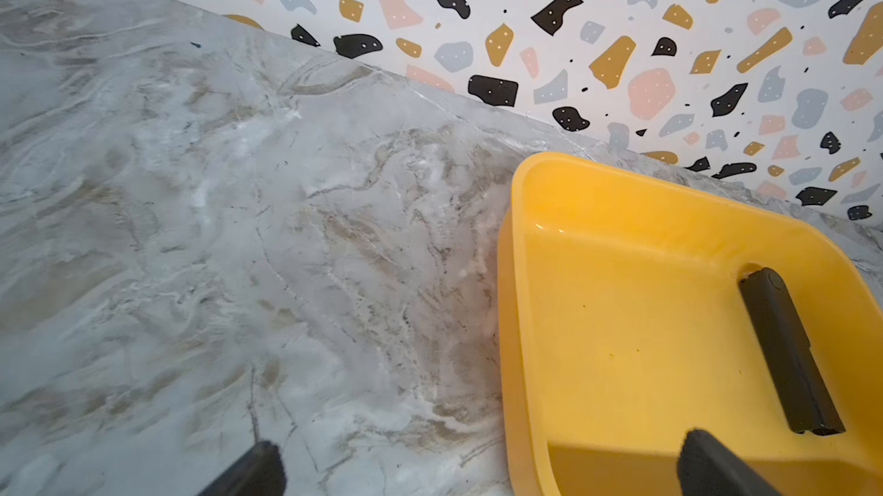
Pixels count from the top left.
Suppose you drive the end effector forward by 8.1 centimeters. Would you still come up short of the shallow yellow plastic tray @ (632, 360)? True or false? True.
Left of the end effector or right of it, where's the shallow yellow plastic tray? Right.
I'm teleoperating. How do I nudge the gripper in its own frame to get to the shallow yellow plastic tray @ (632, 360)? 12.2 centimeters to the right, 13.3 centimeters down and 17.0 centimeters forward.
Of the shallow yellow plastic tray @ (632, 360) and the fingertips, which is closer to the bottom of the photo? The fingertips.
